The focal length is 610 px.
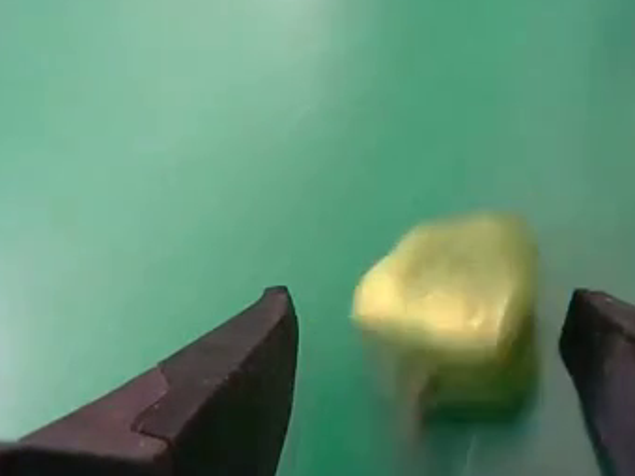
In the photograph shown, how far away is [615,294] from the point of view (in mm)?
105

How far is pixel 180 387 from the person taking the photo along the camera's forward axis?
72 mm

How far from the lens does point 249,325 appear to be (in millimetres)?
91

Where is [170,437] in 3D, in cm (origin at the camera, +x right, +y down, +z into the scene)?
(-1.4, 1.9, 6.2)

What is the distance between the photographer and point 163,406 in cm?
6.8

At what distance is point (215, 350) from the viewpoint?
8.3 centimetres

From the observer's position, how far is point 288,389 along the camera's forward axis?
0.099m

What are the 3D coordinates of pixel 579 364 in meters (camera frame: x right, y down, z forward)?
(0.044, 0.021, 0.097)

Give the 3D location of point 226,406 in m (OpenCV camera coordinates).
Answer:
(-0.010, 0.020, 0.074)

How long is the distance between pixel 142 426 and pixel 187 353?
0.062 feet

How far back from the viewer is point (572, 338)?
103 millimetres

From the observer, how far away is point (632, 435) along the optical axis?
3.25 inches

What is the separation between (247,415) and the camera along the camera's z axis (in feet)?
0.264

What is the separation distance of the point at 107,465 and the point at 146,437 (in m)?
0.011
